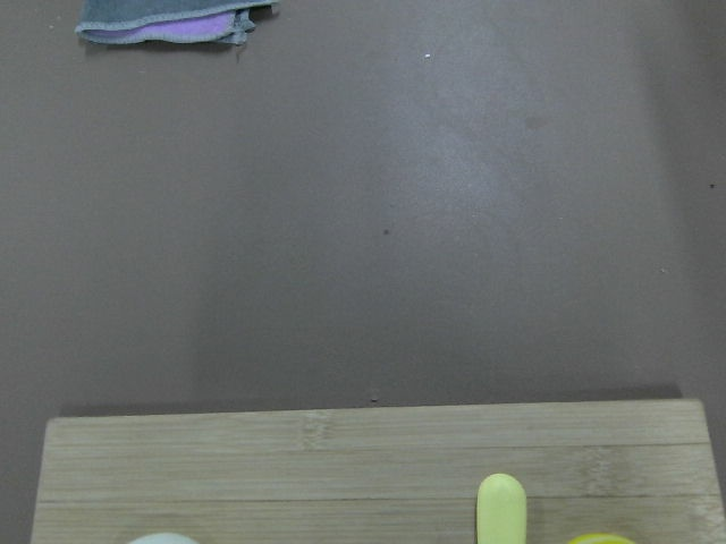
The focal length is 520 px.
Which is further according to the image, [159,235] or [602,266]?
[159,235]

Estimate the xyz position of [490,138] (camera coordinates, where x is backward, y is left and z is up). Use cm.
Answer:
(-31.8, -7.6, 8.0)

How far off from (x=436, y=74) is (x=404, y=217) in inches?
3.92

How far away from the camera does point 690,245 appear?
289mm

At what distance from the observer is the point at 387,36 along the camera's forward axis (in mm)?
345

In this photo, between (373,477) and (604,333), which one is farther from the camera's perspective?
(604,333)

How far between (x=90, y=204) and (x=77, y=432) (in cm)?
14.0

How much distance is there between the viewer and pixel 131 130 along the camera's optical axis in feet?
1.12

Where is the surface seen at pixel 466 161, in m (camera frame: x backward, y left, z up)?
(-0.315, -0.061, 0.065)

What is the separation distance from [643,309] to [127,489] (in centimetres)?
28.3

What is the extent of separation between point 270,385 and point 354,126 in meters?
0.17

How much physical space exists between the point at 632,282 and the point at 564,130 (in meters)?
0.10

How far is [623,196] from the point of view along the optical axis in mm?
300

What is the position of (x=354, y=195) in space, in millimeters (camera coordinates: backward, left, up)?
(-316, 6, 45)

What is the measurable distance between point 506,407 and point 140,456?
0.19 meters

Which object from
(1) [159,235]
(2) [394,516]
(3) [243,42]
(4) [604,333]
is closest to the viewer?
(2) [394,516]

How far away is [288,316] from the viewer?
298 mm

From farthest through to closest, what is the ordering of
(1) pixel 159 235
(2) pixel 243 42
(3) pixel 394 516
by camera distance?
1. (2) pixel 243 42
2. (1) pixel 159 235
3. (3) pixel 394 516

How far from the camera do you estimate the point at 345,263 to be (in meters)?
0.30

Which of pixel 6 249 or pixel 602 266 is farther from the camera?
pixel 6 249

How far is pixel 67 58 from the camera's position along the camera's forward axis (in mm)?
364

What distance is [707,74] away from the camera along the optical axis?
31.7 cm

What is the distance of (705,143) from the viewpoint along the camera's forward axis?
0.30 metres
